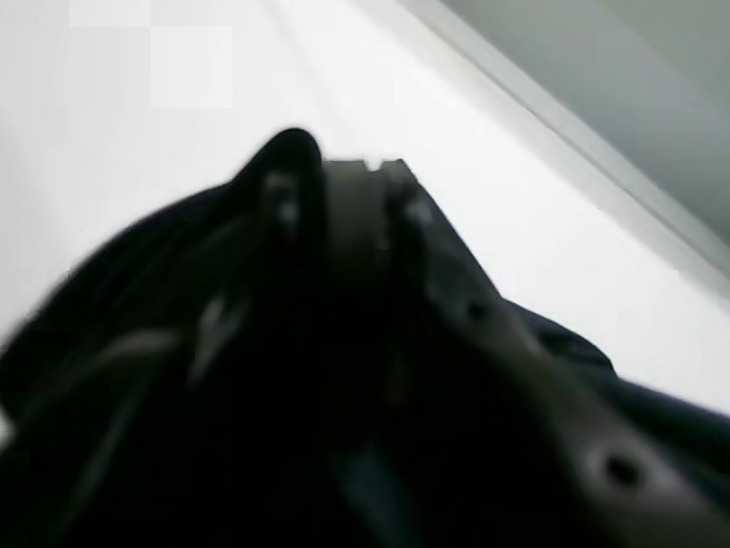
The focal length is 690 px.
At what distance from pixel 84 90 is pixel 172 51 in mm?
80

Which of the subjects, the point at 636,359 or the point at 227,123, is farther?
the point at 636,359

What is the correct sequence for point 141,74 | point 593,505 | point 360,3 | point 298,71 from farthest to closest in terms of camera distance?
point 360,3 > point 298,71 > point 141,74 > point 593,505

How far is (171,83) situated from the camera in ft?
1.386

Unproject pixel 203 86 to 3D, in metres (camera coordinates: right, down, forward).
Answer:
(-0.106, -0.122, 0.438)

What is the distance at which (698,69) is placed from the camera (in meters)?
0.684

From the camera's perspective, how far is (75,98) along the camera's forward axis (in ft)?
1.219

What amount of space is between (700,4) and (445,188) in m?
0.326

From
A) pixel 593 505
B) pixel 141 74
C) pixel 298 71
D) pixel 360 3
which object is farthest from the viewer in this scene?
pixel 360 3

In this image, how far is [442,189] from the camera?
53.4 cm

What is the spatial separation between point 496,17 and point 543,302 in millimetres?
332

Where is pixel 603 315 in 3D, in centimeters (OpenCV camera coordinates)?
(19.2, 3.3, 57.1)

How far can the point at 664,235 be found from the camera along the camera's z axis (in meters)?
0.721

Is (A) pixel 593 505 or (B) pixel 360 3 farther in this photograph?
(B) pixel 360 3

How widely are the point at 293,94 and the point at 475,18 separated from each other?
31.0 cm

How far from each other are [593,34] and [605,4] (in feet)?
0.102

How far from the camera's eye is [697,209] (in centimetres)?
78.4

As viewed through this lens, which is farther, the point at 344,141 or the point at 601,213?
the point at 601,213

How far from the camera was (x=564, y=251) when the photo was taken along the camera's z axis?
23.30 inches

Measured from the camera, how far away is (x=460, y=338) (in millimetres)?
85

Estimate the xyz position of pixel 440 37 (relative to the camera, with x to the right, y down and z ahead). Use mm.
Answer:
(73, -232, 672)

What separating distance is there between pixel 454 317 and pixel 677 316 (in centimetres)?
62.0

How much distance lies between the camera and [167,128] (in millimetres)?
400
